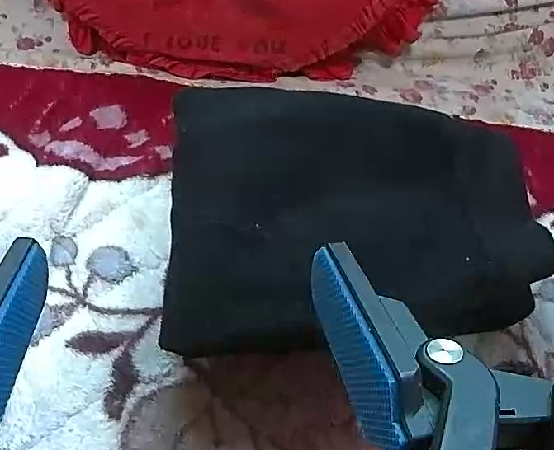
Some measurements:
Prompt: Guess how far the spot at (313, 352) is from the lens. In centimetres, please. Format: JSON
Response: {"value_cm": 27.1}

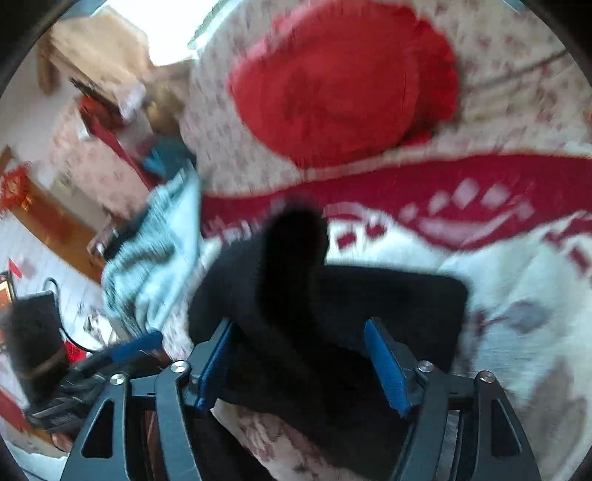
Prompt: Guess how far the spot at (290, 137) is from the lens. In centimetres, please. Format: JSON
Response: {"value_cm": 37.4}

